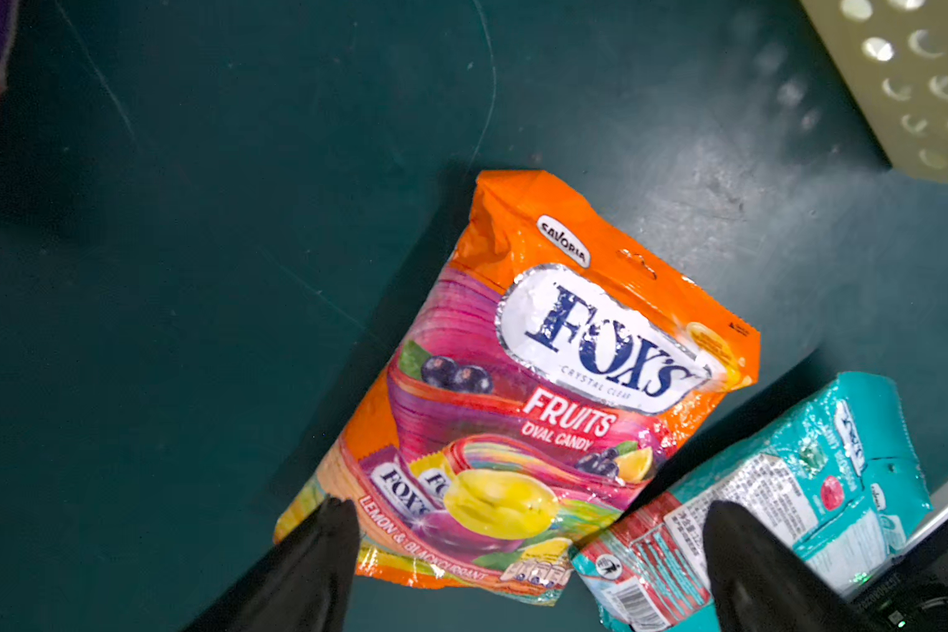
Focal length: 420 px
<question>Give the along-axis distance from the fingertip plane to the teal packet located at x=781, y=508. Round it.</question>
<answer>7 centimeters</answer>
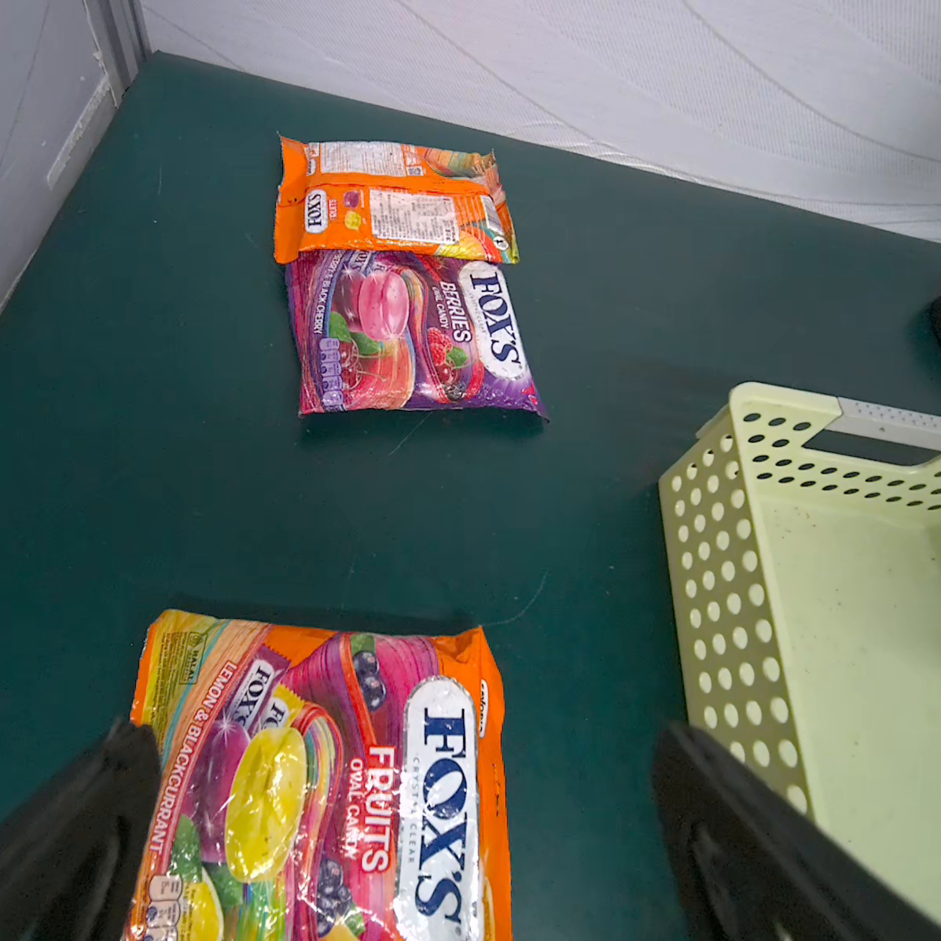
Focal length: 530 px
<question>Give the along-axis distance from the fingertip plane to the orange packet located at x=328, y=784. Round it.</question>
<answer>8 centimeters</answer>
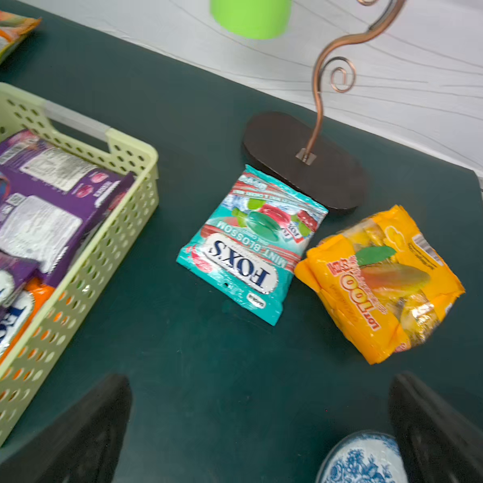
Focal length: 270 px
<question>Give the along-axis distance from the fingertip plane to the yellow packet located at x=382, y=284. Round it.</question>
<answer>20 centimeters</answer>
